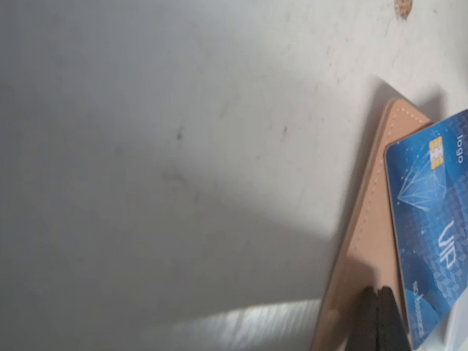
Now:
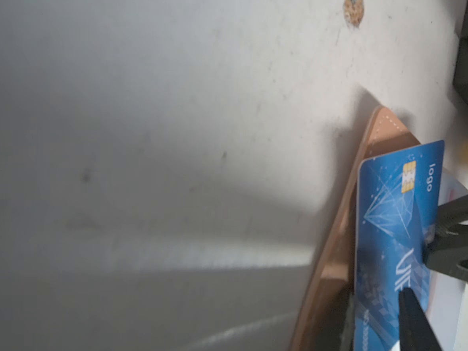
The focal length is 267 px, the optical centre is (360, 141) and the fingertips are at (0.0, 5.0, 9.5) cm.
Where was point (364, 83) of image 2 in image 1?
[408, 75]
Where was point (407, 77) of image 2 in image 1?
[447, 72]
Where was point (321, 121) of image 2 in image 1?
[368, 107]
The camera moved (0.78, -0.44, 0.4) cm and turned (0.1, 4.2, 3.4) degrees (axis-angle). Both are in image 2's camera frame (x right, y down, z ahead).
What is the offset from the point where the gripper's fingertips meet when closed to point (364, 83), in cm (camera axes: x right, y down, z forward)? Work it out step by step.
Same point in image 1: (408, 75)
Lens distortion: small
Corrected for the turn = (408, 75) rotated by (-0.1, -4.2, -3.4) degrees = (384, 74)
Parallax in x = 384 − 364 = 20 px
Pixels from centre = 384 − 360 = 24 px
Depth = (focal length × move right − pixels from centre × move ahead) / parallax = (267 × 0.78 − 24 × 0.4) / 20 = (208.26 − 9.6) / 20 = 198.66 / 20 = 9.9 cm
Right of the camera ≈ 0.2 cm
Down from the camera ≈ -2.0 cm
From the fingertips = (right, down, depth) − fingertips = (0.2, -2.0, 9.9) − (0.0, 5.0, 9.5) = (0.2, -7.0, 0.4) cm
Between the fingers? no
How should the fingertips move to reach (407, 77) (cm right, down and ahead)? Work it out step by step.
Same point in image 1: (447, 72)
Lens distortion: small
Corrected for the turn = (447, 72) rotated by (-0.1, -4.2, -3.4) degrees = (422, 70)
Parallax in x = 422 − 407 = 15 px
Pixels from centre = 422 − 360 = 62 px
Depth = (focal length × move right − pixels from centre × move ahead) / parallax = (267 × 0.78 − 62 × 0.4) / 15 = (208.26 − 24.8) / 15 = 183.46 / 15 = 12.2 cm
Right of the camera ≈ 2.1 cm
Down from the camera ≈ -2.7 cm
From the fingertips = (right, down, depth) − fingertips = (2.1, -2.7, 12.2) − (0.0, 5.0, 9.5) = (2.1, -7.7, 2.7) cm
Between the fingers? no
